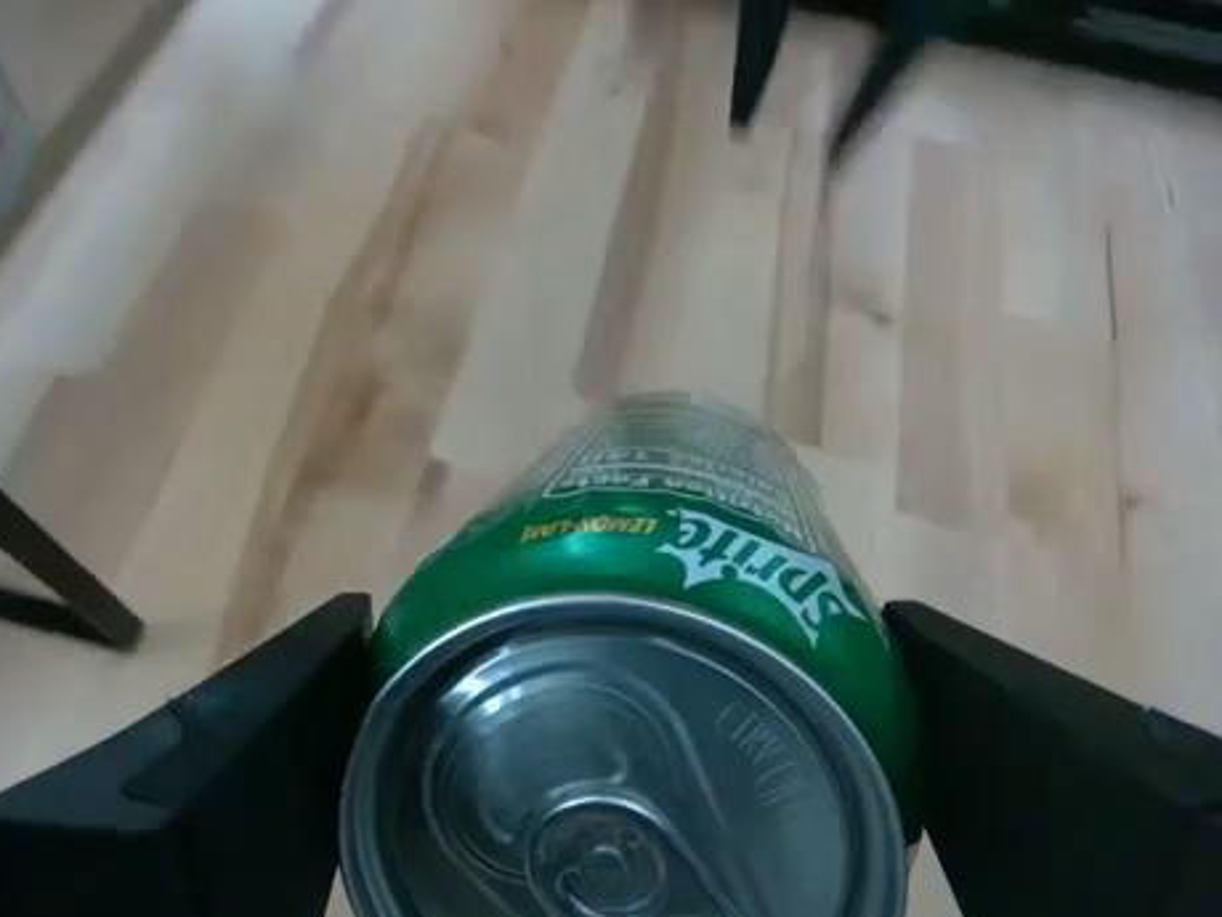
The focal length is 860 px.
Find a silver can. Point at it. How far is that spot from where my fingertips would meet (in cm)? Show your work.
Where the fingertips would meet: at (629, 637), depth ≈ 11.0 cm
Silver can: at (585, 734), depth ≈ 7.6 cm
Forward = object depth − fingertip depth = 7.6 − 11.0 = -3.4 cm
Right of the fingertips ≈ -0.7 cm
Down from the fingertips ≈ 0.3 cm
Distance = √(forward² + right² + down²) = √((-3.4)² + (-0.7)² + 0.3²) = 3.5 cm
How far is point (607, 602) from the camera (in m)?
0.073
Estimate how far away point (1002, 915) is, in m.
0.080
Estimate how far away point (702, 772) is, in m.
0.075
